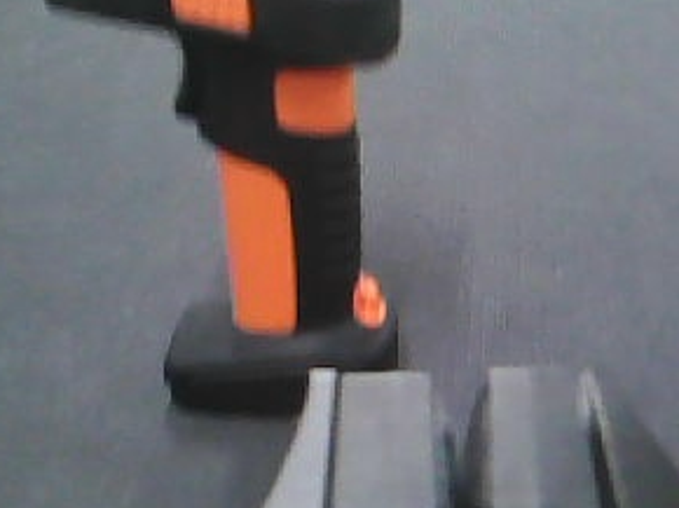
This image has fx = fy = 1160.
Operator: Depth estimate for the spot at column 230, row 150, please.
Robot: 35.2 cm.
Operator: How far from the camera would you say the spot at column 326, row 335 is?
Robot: 38.8 cm.
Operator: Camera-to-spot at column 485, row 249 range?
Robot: 48.4 cm.
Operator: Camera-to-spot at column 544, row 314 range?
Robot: 44.4 cm.
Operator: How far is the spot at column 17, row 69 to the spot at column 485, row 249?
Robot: 31.1 cm.
